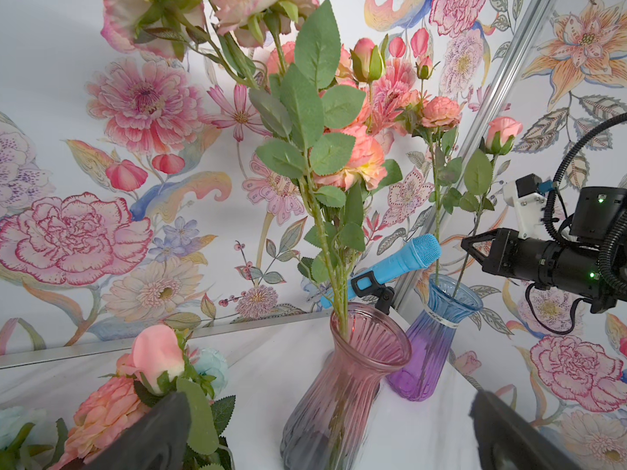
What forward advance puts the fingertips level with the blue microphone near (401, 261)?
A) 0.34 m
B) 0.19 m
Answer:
A) 0.34 m
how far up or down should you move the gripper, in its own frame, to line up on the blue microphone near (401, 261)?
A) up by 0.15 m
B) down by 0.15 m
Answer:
B) down by 0.15 m
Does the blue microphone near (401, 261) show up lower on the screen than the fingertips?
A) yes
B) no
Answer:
B) no
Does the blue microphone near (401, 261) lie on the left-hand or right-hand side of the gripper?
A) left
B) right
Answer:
B) right
